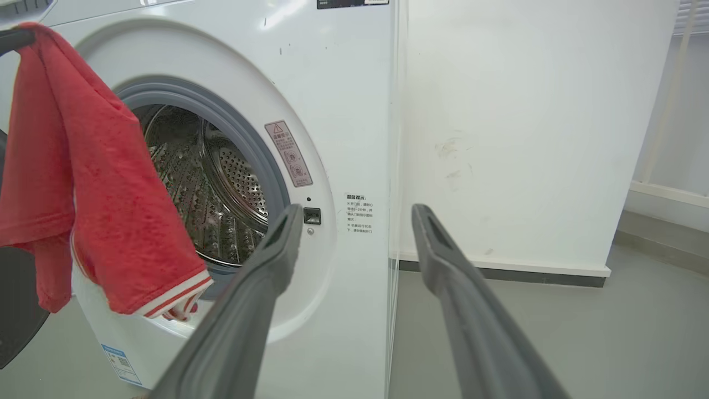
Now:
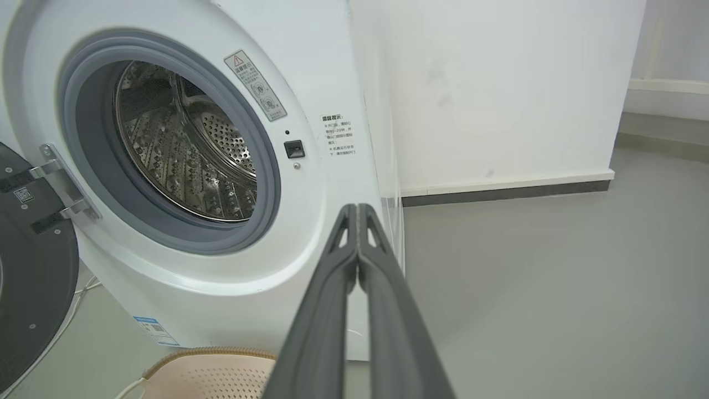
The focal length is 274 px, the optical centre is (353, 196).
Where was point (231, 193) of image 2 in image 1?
[231, 229]
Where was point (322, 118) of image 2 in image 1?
[346, 196]
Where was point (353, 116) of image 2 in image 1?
[376, 200]
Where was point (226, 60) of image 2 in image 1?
[266, 126]
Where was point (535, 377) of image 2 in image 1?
out of view
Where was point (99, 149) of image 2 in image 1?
hidden
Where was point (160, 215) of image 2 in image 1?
hidden
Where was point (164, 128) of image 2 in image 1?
[181, 156]
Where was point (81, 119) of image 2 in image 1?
hidden
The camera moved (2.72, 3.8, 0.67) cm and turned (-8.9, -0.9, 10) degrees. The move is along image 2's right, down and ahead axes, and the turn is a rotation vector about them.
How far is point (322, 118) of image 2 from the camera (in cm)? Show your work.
In image 1: (346, 196)
Lens distortion: small
With the camera's turn undone = (346, 196) rotated by (8.9, 0.9, -10) degrees = (347, 154)
Shift in y = 154 - 118 = 36 px
Pixels from centre = 154 - 196 = -42 px
Depth = (focal length * move down - pixels from centre * move ahead) / shift = (274 * 3.8 - (-42) * 0.67) / 36 = (1041.2 - (-28.14)) / 36 = 1069.34 / 36 = 29.7 cm
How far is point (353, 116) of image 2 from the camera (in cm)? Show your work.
In image 1: (376, 200)
Lens distortion: small
With the camera's turn undone = (376, 200) rotated by (8.9, 0.9, -10) degrees = (377, 153)
Shift in y = 153 - 116 = 37 px
Pixels from centre = 153 - 196 = -43 px
Depth = (focal length * move down - pixels from centre * move ahead) / shift = (274 * 3.8 - (-43) * 0.67) / 37 = (1041.2 - (-28.81)) / 37 = 1070.01 / 37 = 28.9 cm
